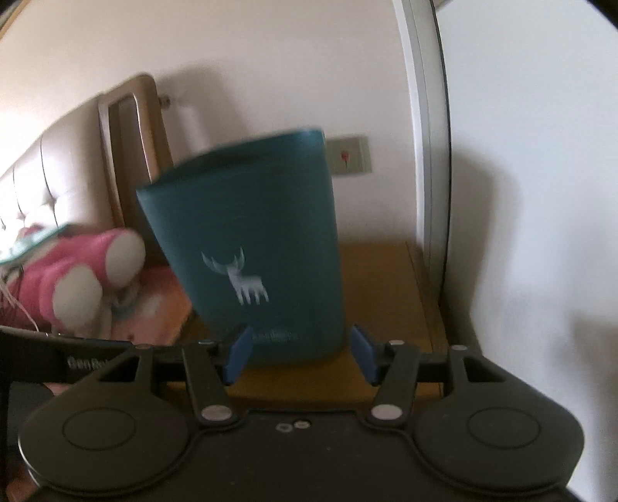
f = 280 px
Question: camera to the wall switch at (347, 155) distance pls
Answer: 551 millimetres

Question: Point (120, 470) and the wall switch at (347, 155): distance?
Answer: 602 millimetres

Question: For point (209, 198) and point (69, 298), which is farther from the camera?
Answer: point (69, 298)

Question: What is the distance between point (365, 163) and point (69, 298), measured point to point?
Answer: 630 millimetres

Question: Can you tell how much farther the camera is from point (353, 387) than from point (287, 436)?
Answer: 307 millimetres

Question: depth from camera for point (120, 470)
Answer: 32 millimetres

